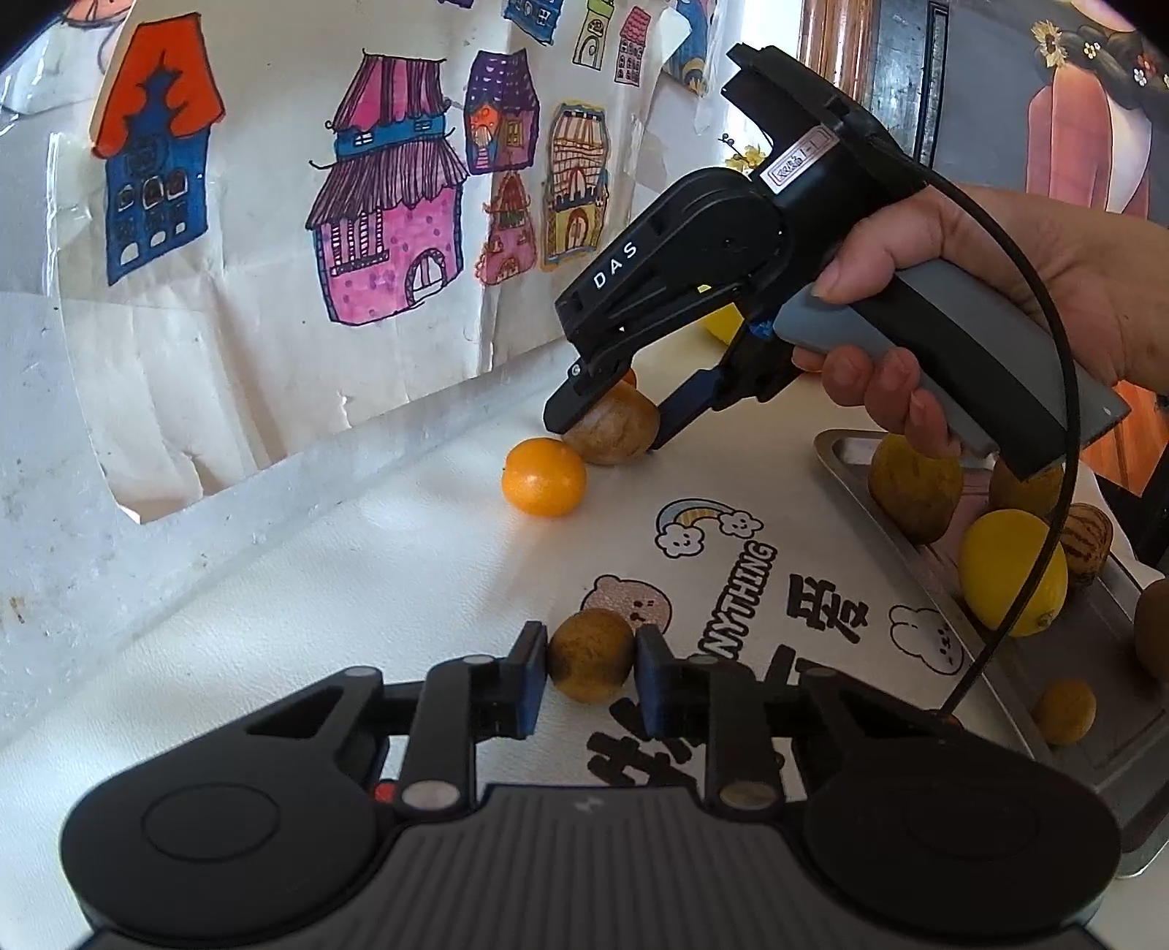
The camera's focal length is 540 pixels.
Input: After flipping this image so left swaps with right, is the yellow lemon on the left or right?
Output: Left.
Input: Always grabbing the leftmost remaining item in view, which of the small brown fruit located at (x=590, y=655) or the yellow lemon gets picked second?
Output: The yellow lemon.
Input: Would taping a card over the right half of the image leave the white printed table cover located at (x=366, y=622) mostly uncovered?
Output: Yes.
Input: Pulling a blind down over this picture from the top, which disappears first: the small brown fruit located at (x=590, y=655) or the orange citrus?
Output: The orange citrus.
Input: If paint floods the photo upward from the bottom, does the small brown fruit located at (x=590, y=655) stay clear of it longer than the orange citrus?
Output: No.
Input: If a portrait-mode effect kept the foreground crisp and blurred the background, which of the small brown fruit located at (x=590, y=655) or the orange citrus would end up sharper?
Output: The small brown fruit.
